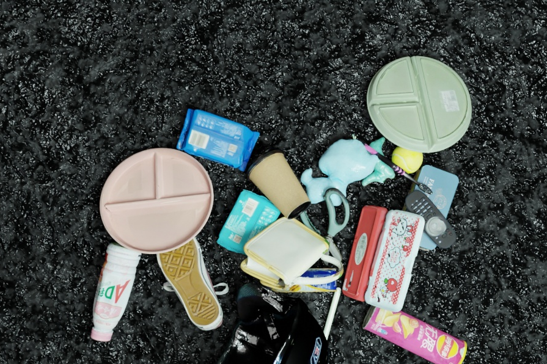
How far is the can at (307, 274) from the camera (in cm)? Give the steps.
Edges: (265, 285), (337, 284)
Real size ≈ 15.0 cm
Apparent size = √((337 − 265)² + (285 − 284)²) = 72 px
Focal length ≈ 560 px
Depth = focal length × real size ÷ apparent size = 560 × 15.0 ÷ 72 = 116.7 cm
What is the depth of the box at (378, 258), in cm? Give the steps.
Edges: (396, 210), (370, 305)
Real size ≈ 20.1 cm
Apparent size = √((396 − 370)² + (305 − 210)²) = 98 px
Depth = focal length × real size ÷ apparent size = 560 × 20.1 ÷ 98 = 114.9 cm
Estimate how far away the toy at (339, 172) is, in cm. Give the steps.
Edges: (308, 196), (364, 147)
Real size ≈ 15.9 cm
Apparent size = √((364 − 308)² + (196 − 147)²) = 74 px
Depth = focal length × real size ÷ apparent size = 560 × 15.9 ÷ 74 = 120.3 cm
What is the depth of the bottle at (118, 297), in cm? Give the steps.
Edges: (124, 247), (99, 341)
Real size ≈ 19.9 cm
Apparent size = √((124 − 99)² + (341 − 247)²) = 97 px
Depth = focal length × real size ÷ apparent size = 560 × 19.9 ÷ 97 = 114.9 cm
